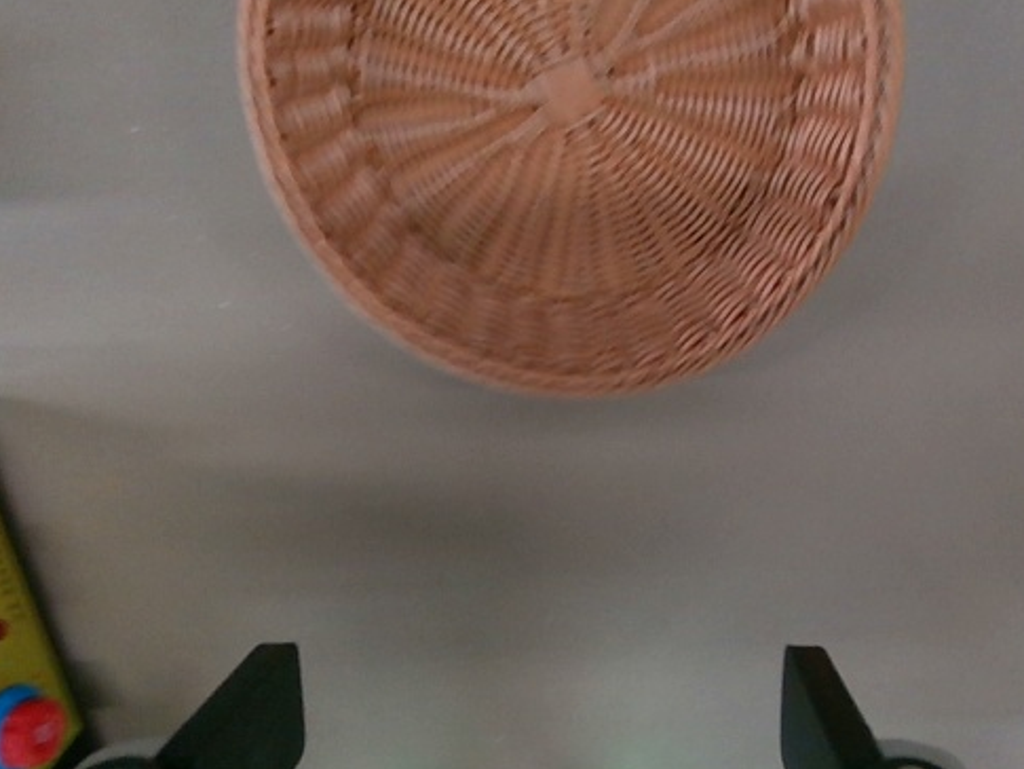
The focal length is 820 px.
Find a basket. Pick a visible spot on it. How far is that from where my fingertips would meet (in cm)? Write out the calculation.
Where the fingertips would meet: at (548, 658), depth ≈ 16.3 cm
Basket: at (573, 119), depth ≈ 41.7 cm
Forward = object depth - fingertip depth = 41.7 - 16.3 = 25.4 cm
Right of the fingertips ≈ -0.7 cm
Down from the fingertips ≈ -19.3 cm
Total distance = sqrt(forward^2 + right^2 + down^2) = sqrt(25.4^2 + (-0.7)^2 + (-19.3)^2) = 31.9 cm
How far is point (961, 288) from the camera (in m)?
0.453
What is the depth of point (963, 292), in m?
0.454
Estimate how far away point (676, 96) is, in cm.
40.9
